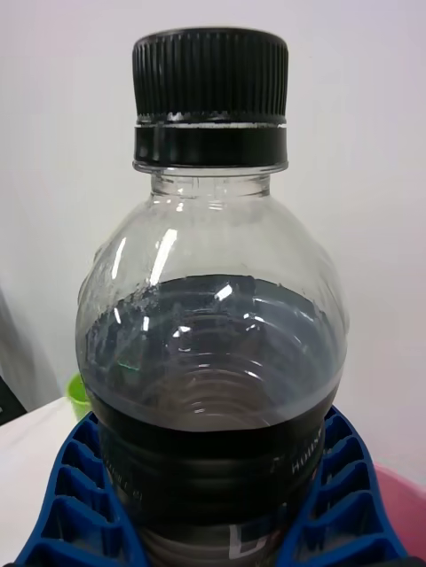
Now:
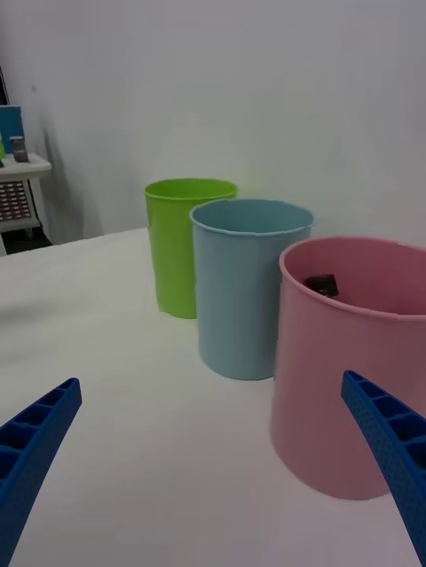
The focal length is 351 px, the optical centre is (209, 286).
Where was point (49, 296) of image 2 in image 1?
out of view
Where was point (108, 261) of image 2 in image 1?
[50, 447]
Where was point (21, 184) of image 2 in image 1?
out of view
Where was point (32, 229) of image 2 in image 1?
out of view
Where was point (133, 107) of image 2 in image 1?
[63, 266]
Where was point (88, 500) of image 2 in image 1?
out of view
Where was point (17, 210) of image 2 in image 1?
out of view
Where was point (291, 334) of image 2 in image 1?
out of view
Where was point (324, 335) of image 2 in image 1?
out of view
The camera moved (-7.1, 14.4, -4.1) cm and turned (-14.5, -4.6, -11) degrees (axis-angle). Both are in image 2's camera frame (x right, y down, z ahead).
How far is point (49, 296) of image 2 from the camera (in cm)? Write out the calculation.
Match in image 1: out of view, so can't triangulate
Depth by eye ~ 71.1 cm
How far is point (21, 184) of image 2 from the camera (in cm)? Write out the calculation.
Match in image 1: out of view, so can't triangulate
Depth by eye ~ 309.0 cm
